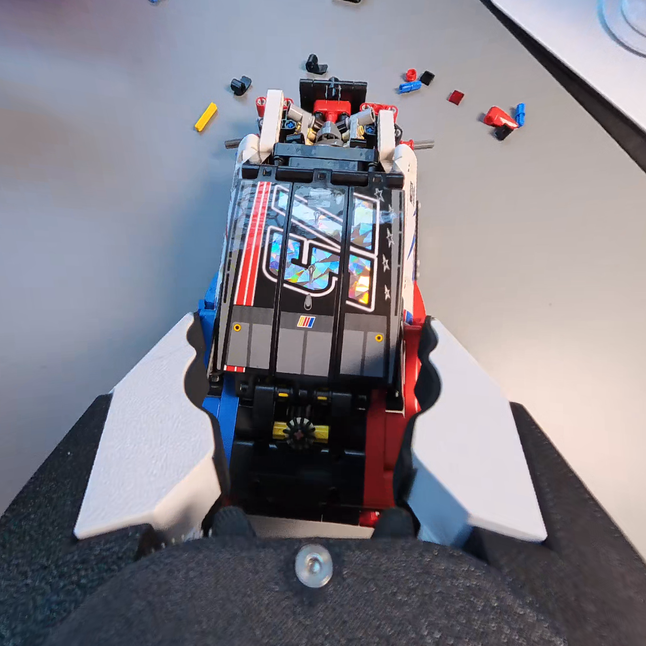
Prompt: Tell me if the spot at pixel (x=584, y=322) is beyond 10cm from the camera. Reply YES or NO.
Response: YES.

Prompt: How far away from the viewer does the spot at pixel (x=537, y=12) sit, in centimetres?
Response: Roughly 26cm.

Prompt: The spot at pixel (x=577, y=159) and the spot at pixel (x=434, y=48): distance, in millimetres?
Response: Roughly 134mm.

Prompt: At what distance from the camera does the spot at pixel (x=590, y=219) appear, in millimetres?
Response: Roughly 218mm.

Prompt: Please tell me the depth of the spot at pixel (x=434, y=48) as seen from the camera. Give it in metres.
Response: Roughly 0.26m.

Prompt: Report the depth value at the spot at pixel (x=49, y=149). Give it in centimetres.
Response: Roughly 23cm.

